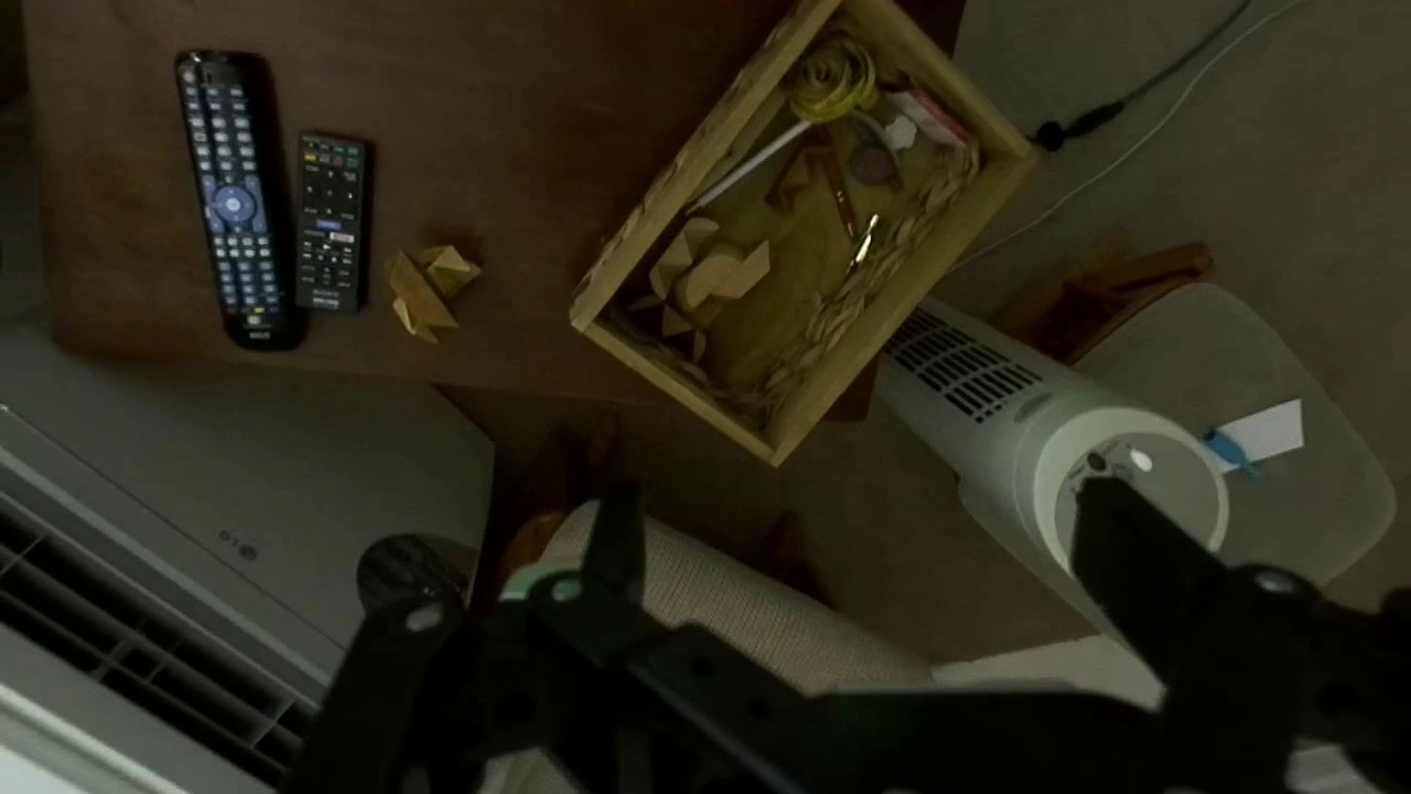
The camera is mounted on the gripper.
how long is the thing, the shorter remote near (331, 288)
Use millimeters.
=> 127 millimeters
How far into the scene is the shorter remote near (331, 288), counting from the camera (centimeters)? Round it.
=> 62 centimeters
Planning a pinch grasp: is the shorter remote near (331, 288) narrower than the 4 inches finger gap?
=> yes
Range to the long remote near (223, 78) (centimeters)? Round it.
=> 55 centimeters
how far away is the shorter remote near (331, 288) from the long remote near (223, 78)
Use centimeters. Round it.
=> 15 centimeters
